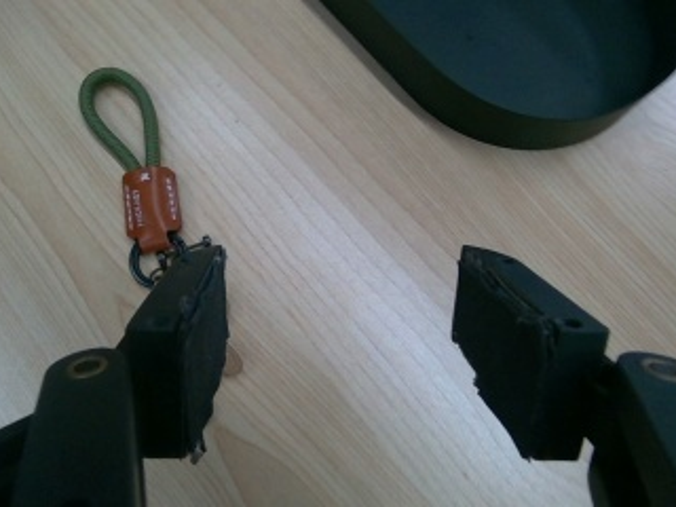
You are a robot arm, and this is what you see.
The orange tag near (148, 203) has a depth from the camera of 20.3 cm.
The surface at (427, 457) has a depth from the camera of 19.8 cm.
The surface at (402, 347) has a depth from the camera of 21.0 cm.
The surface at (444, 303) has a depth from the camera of 21.7 cm.
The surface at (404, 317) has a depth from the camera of 21.3 cm.
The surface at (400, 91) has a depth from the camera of 24.6 cm.
